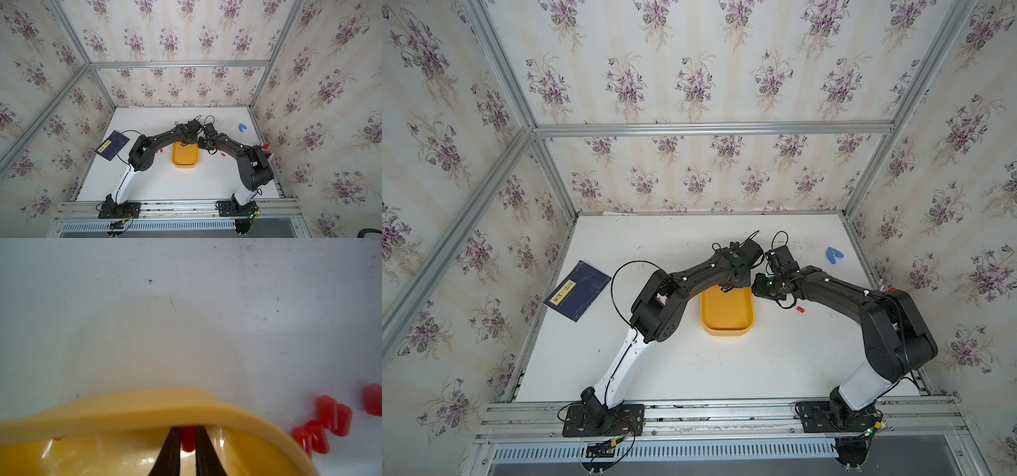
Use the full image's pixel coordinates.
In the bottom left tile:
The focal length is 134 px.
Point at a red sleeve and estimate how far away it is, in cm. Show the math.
Pixel: (187, 441)
Edge pixels: (188, 426), (188, 452)
Apparent span = 452 - 426 = 26 px
Real span ≈ 1.8 cm
Depth = focal length * real span / apparent span = 134 * 1.8 / 26 = 9.3 cm
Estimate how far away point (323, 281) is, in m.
0.108
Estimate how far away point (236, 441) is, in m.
0.104
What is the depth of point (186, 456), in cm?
10.4
